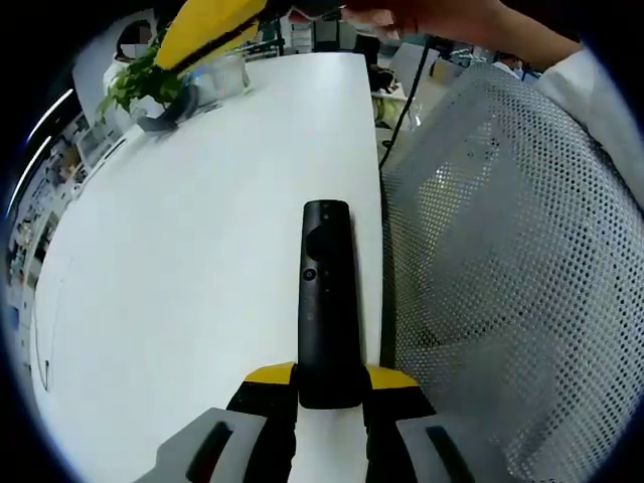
camera distance point (x=160, y=264) minus point (x=185, y=351) (millimeters) = 37
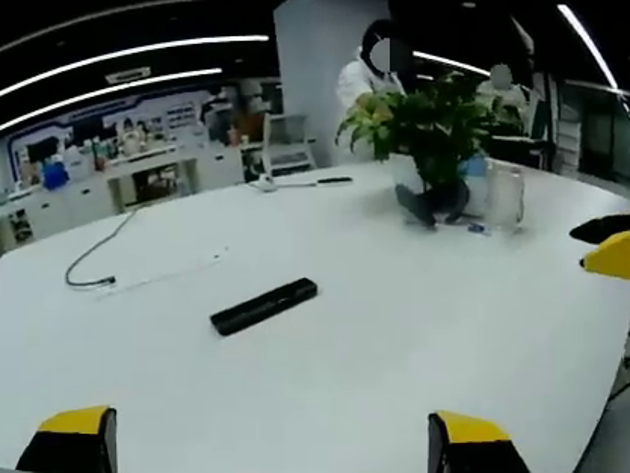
camera distance point (x=290, y=132) minus point (x=101, y=277) (millimeters) = 2266
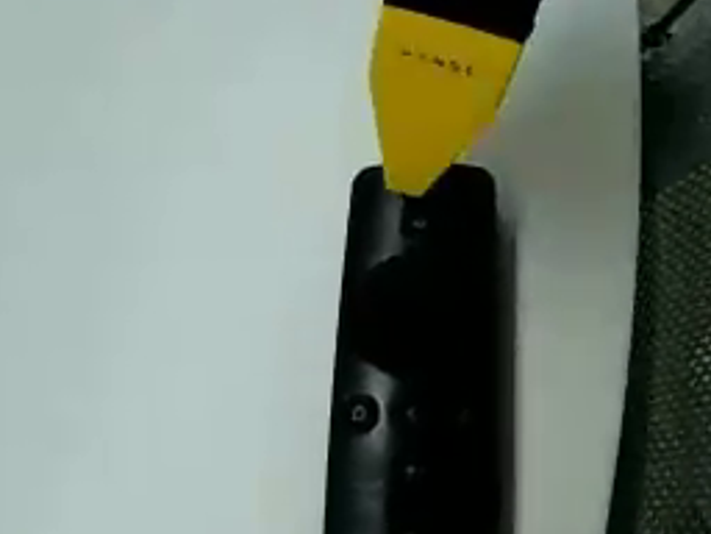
camera distance point (x=537, y=84) minus point (x=598, y=262) (millimeters) = 33
